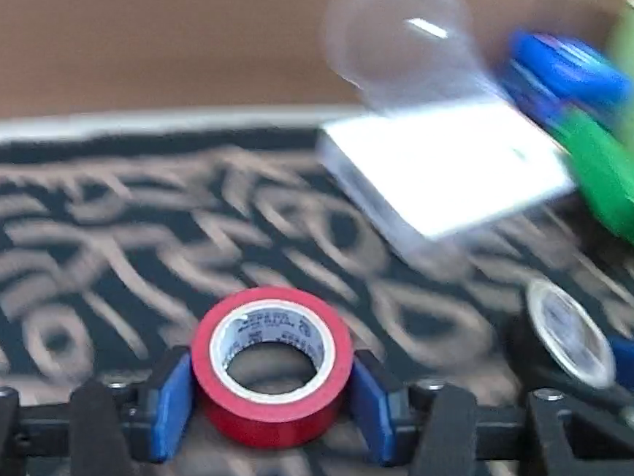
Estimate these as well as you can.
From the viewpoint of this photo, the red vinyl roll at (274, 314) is 15.8 centimetres away.
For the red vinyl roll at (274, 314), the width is 4.2 centimetres.
